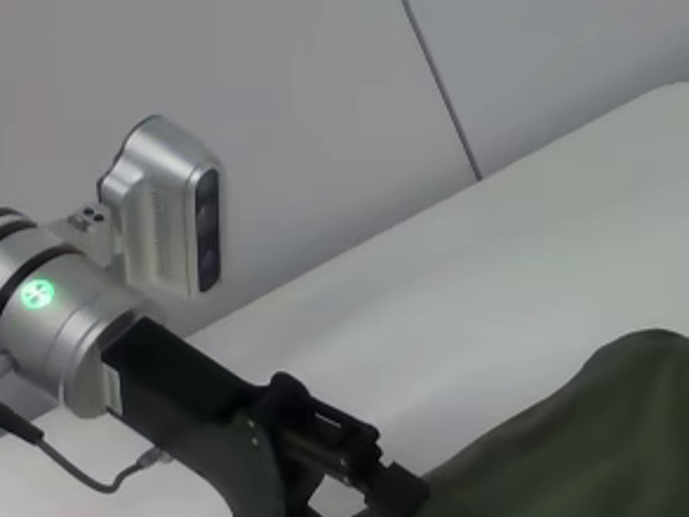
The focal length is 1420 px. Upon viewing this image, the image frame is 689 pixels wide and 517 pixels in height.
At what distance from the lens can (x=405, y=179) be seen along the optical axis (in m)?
0.965

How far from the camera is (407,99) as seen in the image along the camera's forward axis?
0.946 metres

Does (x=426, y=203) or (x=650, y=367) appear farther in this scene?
(x=426, y=203)

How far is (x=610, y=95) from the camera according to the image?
3.207 ft

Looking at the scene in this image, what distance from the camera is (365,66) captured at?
0.933 metres

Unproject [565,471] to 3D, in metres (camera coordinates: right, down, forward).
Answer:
(0.091, 0.089, 0.589)

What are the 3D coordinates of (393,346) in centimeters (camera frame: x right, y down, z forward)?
(2.7, 4.9, 79.4)

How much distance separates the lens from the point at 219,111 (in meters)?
0.922

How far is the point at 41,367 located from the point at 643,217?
1.163 feet

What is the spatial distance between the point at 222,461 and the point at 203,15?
396mm

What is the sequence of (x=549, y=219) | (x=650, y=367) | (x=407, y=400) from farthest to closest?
(x=549, y=219) → (x=407, y=400) → (x=650, y=367)

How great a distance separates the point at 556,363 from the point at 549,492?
12.5 cm

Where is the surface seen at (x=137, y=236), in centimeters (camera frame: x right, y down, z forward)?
(-8.9, -1.0, 63.9)

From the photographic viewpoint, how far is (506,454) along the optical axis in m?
0.617

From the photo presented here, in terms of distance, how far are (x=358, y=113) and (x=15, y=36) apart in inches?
8.49

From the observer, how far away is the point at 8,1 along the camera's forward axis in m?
0.871

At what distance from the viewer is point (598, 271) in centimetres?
75.9

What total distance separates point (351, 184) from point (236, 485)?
15.79 inches

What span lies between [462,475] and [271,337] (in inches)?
10.93

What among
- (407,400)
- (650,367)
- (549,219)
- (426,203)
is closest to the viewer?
(650,367)

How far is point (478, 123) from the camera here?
37.92 inches

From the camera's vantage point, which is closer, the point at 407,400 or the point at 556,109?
the point at 407,400
